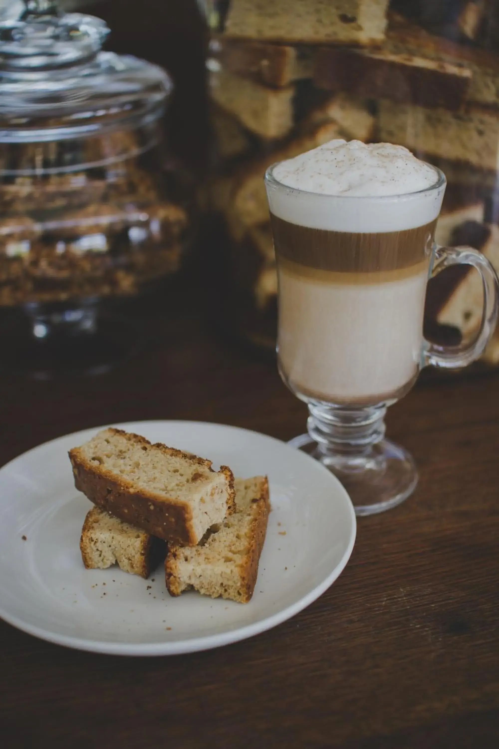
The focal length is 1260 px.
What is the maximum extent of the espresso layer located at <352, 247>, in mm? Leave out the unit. 66
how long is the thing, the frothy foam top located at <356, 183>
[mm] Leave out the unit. 73
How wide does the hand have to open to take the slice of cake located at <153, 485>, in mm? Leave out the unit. 34
